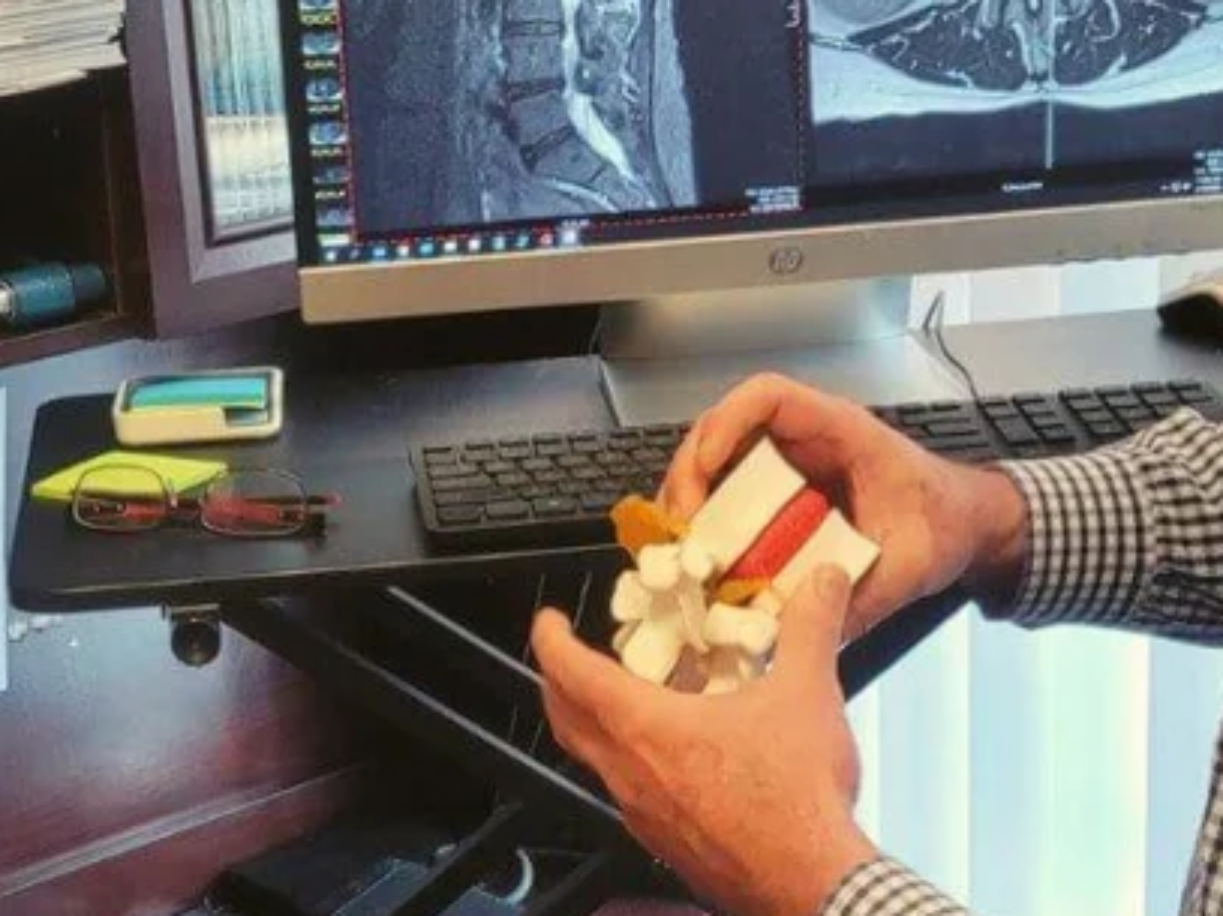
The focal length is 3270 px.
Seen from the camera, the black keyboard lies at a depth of 1.46 m.
